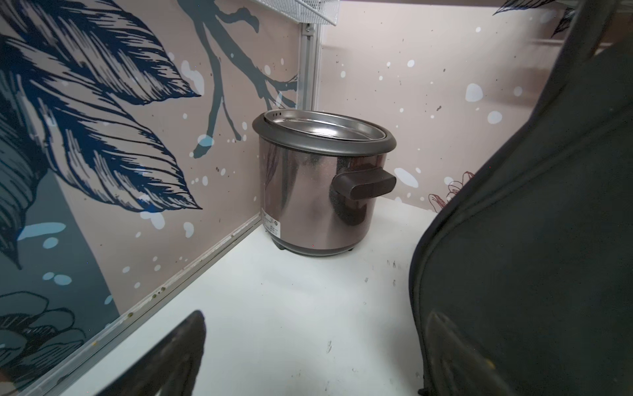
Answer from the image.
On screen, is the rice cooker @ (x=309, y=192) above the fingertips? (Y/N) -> Y.
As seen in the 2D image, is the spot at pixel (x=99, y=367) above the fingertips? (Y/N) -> N.
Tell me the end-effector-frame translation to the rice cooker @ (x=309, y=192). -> Left by 7 millimetres, down by 33 millimetres and forward by 181 millimetres.
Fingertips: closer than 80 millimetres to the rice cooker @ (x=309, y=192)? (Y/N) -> N.
